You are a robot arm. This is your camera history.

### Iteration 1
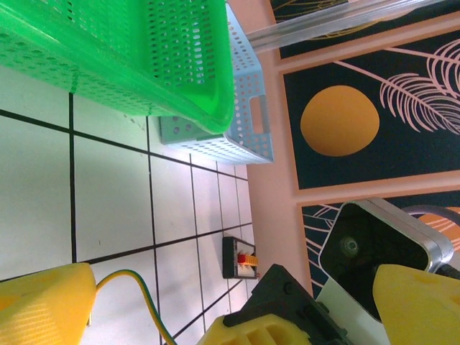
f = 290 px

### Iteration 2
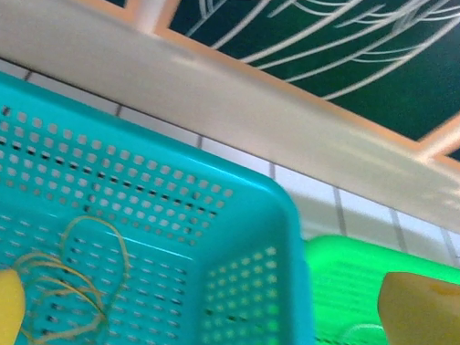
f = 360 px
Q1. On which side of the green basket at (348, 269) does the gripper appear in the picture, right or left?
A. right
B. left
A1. B

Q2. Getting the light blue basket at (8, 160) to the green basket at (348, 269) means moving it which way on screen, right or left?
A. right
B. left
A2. A

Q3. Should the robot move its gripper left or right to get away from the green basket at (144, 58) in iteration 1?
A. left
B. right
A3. B

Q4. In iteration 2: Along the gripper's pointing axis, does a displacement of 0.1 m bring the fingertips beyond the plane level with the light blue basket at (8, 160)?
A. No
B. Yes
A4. A

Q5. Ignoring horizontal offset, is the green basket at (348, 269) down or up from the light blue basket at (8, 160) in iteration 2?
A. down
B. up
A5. A

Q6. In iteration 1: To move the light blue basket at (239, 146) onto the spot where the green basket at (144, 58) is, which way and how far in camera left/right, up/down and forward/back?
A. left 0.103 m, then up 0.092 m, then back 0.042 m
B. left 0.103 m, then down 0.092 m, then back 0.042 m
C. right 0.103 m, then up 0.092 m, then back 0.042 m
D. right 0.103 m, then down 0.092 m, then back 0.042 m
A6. A

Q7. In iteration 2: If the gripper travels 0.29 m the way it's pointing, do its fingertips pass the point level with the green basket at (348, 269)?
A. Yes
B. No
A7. A

